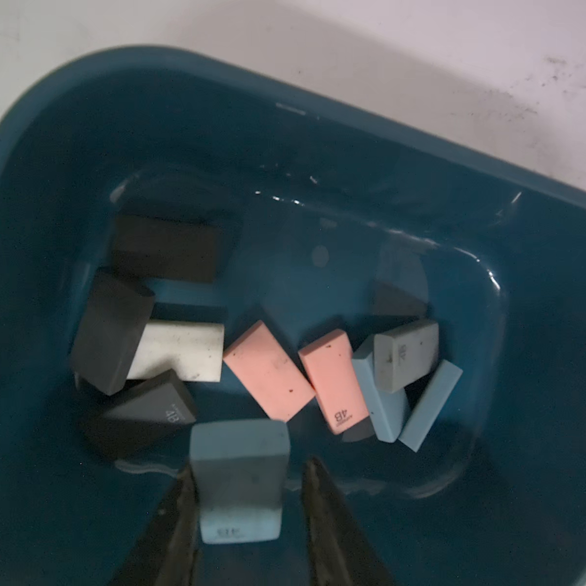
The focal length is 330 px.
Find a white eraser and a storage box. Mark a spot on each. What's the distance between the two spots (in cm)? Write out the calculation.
White eraser: pixel (180, 358), depth: about 14.8 cm
Storage box: pixel (552, 354), depth: about 16.1 cm
Gap across the image: about 17.9 cm
Depth gap = 16.1 - 14.8 = 1.3 cm
Straight-line distance = sqrt(gap across the image^2 + depth gap^2) = sqrt(17.9^2 + 1.3^2) = 17.9 cm
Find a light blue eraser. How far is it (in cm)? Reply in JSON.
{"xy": [239, 481], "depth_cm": 8.4}
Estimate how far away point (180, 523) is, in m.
0.071
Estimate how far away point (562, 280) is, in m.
0.154
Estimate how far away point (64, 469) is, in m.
0.131
